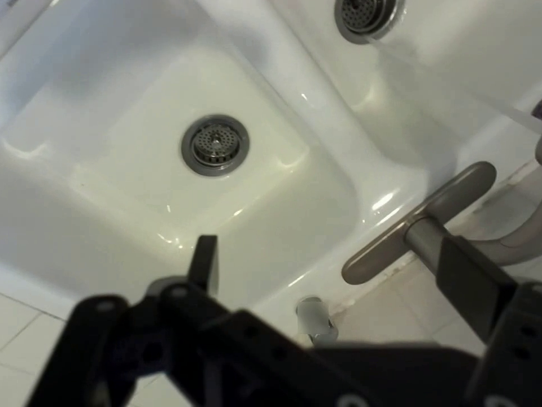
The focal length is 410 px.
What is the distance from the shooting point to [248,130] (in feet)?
2.249

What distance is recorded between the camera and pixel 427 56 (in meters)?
0.690

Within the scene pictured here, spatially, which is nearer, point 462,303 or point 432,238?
point 462,303

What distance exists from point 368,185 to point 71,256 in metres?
0.438

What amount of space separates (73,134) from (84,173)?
0.067 m

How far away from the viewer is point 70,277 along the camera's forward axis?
1.878 ft

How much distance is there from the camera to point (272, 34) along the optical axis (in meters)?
0.426

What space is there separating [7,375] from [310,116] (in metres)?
0.547

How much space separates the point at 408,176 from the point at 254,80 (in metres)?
0.268

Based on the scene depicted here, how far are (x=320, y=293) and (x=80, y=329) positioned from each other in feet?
1.910

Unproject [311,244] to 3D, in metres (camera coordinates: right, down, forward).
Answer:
(0.062, 0.063, 0.637)

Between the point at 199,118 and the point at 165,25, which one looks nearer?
the point at 165,25

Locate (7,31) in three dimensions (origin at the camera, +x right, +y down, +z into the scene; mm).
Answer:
(-221, -144, 337)

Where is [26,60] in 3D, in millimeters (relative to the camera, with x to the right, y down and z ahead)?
(-213, -124, 353)

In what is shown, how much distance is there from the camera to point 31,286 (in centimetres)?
50.4

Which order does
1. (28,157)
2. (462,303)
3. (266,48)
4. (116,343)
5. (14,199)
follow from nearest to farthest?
(116,343)
(462,303)
(266,48)
(14,199)
(28,157)

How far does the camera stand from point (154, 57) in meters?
0.571

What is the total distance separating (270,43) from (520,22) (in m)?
0.417

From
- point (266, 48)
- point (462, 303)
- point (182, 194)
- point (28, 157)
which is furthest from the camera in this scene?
point (182, 194)

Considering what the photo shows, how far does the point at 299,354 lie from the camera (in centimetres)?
8.5

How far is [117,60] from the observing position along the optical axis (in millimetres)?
559

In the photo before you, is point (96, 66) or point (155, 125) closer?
point (96, 66)

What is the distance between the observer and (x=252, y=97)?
653mm
